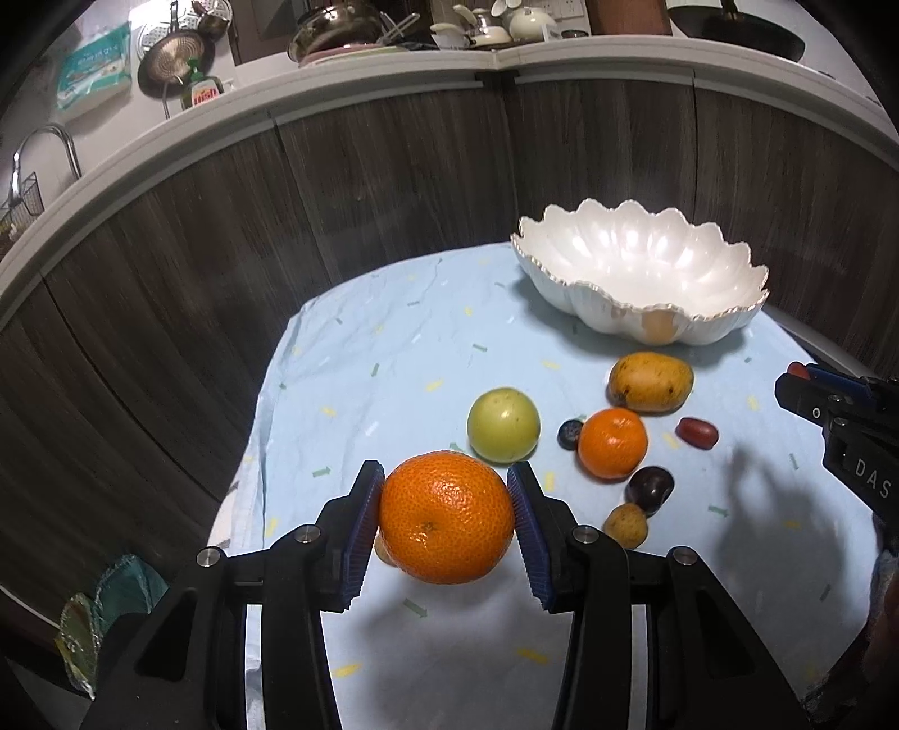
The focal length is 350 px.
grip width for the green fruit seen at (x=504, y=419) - 46 mm.
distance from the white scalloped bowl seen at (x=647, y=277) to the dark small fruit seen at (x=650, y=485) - 292 mm.
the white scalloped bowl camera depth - 354 mm.
